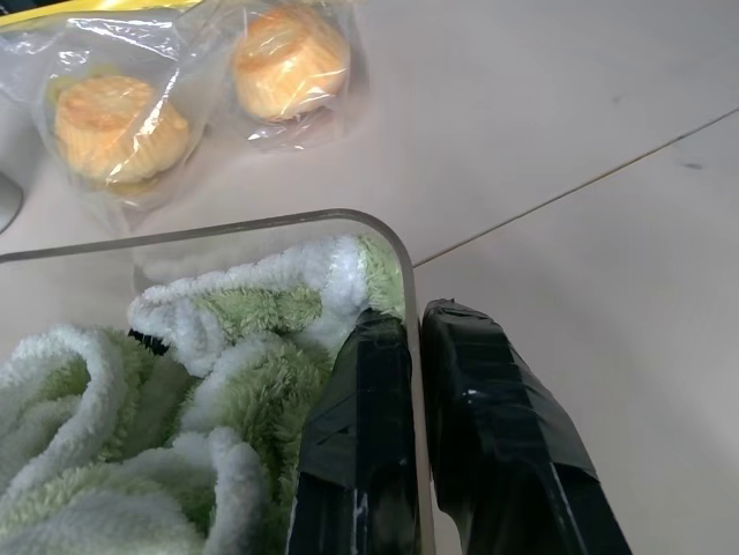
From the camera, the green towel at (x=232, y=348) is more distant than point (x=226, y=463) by 23 millimeters.
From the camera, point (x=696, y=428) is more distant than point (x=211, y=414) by 45 millimeters.
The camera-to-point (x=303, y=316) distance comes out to 101 millimeters.
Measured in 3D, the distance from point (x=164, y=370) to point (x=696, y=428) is 155 millimeters.
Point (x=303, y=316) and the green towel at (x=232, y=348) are 17 millimeters apart.
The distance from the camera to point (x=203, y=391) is 98 millimeters.
